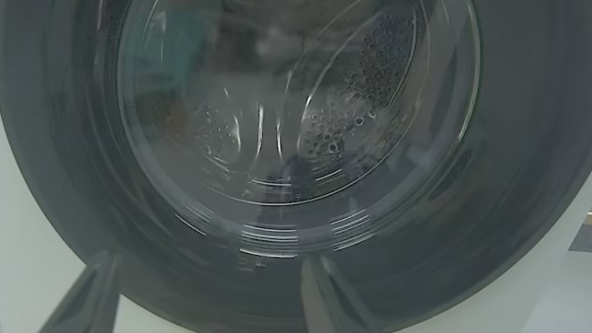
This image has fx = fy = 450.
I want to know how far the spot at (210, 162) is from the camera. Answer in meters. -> I'd estimate 0.450 m.
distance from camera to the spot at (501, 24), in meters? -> Somewhere near 0.377 m.
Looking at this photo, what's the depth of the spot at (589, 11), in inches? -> Roughly 14.0 in.
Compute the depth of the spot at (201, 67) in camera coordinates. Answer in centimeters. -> I'd estimate 41.3 cm.
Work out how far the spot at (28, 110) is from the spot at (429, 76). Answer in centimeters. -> Estimated: 34.1 cm.
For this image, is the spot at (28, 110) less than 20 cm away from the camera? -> No.
